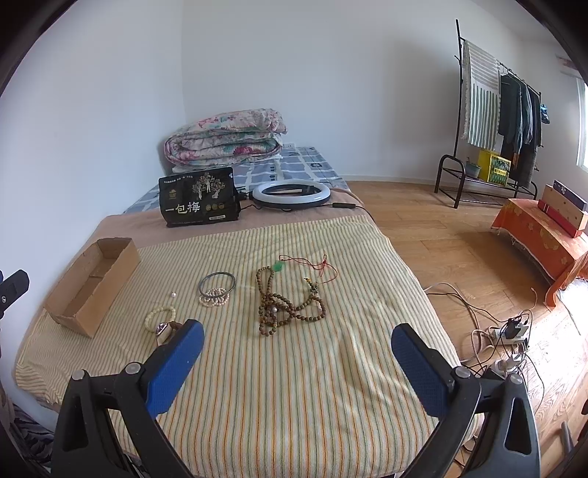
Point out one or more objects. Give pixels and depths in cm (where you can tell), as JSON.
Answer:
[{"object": "striped bedspread", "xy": [294, 386], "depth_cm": 25.3}, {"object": "wooden bead necklace", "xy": [287, 305]}]

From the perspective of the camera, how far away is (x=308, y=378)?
261 millimetres

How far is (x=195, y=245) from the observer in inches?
20.42

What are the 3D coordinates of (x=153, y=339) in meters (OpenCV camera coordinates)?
(-0.235, 0.138, 0.304)

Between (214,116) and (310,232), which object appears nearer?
(310,232)

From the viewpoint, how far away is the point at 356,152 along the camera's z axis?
1.72 m

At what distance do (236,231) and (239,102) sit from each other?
4.683ft

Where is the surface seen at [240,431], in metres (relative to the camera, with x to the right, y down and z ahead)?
(-0.064, 0.206, 0.201)

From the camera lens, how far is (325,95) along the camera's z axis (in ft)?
4.67

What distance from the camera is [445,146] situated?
1651mm

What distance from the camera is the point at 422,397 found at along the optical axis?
66mm

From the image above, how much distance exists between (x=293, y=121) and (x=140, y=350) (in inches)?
69.22

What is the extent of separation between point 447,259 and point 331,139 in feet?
4.18

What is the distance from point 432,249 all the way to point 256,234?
951mm

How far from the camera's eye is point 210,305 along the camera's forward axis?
36.8cm

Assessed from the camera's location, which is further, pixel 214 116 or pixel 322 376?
pixel 214 116

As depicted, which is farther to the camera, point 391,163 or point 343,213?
point 391,163

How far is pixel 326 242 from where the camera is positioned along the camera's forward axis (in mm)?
505
